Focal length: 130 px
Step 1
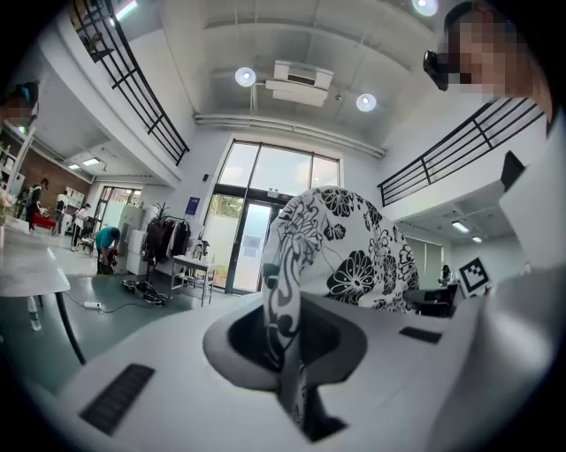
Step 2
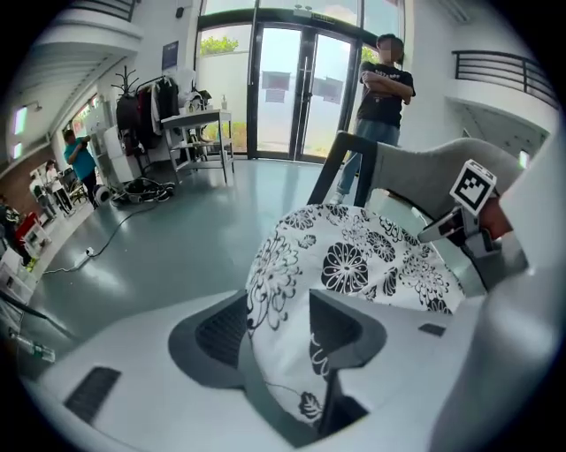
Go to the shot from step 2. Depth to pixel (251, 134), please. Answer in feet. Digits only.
6.2
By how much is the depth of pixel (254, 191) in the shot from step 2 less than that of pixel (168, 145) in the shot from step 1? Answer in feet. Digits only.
3.6
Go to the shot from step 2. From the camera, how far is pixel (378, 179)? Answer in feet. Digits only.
0.9
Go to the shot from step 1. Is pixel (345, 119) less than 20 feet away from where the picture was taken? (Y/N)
Y.
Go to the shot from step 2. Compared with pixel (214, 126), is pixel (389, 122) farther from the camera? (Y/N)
N.
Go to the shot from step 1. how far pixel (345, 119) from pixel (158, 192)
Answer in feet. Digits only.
19.7
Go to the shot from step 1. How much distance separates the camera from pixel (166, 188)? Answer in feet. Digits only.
9.3
